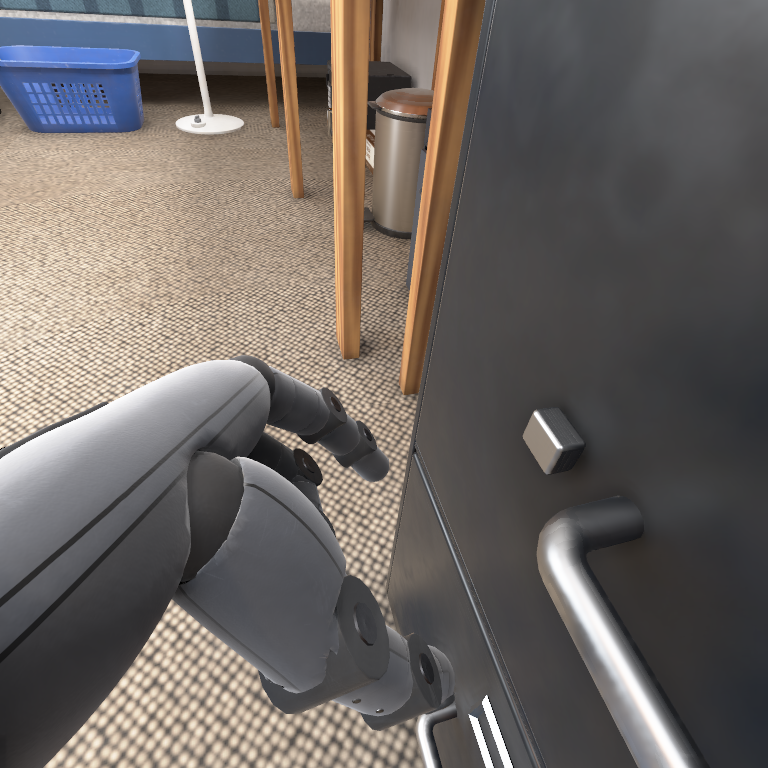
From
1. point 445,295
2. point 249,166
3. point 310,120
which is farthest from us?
point 310,120

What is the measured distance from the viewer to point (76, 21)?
200.6 cm

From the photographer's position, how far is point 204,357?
95.2 cm

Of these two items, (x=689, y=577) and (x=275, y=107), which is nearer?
(x=689, y=577)

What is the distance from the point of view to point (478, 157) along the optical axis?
0.200 metres

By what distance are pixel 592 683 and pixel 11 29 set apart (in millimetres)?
3064

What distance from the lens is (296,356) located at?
974mm

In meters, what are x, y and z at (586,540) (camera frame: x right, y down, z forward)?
(0.060, 0.047, 0.129)

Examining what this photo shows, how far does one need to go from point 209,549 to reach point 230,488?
1.1 centimetres

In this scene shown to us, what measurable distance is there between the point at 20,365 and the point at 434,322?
3.273 ft

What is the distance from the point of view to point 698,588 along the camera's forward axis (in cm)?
11.9

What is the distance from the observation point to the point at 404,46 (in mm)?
1960

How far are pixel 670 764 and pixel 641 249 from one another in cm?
12.3

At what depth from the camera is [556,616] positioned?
0.190 meters

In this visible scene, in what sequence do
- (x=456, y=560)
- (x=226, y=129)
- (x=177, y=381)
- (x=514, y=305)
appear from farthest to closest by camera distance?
(x=226, y=129)
(x=456, y=560)
(x=514, y=305)
(x=177, y=381)

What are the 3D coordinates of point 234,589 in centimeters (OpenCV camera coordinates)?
(-2.7, 3.7, 7.9)

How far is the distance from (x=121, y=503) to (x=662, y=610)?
15.0 cm

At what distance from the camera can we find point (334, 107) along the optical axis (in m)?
0.685

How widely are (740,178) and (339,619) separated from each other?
0.129 meters

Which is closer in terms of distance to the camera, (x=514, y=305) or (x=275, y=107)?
(x=514, y=305)

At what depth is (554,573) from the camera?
12.2 cm

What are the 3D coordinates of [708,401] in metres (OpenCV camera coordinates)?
(0.081, 0.004, 0.108)

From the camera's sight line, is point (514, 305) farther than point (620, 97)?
Yes
